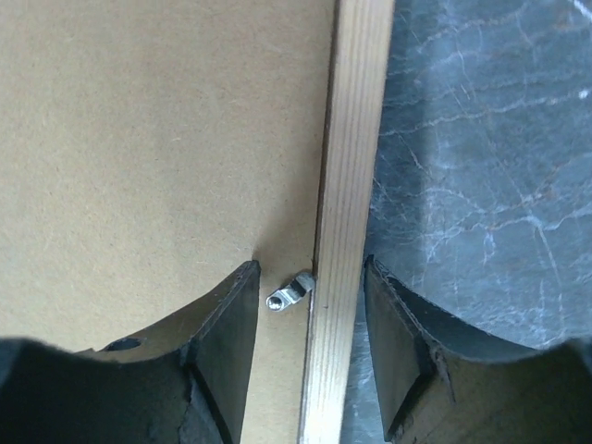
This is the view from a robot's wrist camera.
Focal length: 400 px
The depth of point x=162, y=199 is 15.3 cm.
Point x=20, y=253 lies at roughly 16.7 cm from the camera.
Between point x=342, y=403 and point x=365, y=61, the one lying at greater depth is point x=342, y=403.
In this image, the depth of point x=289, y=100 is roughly 13.6 cm.
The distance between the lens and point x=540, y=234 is 14.2 cm.
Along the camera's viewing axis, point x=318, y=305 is 14.2 cm out.
